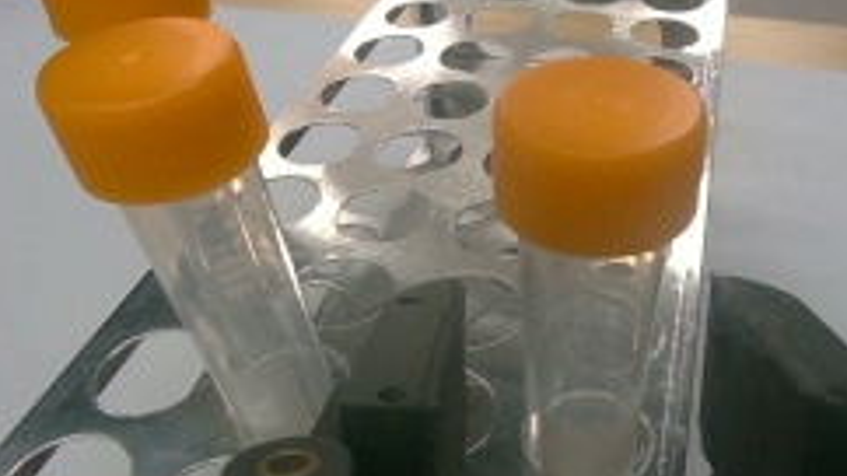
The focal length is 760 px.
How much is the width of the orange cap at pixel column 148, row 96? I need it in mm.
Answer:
20 mm
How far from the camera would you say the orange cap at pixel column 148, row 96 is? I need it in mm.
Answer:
74 mm
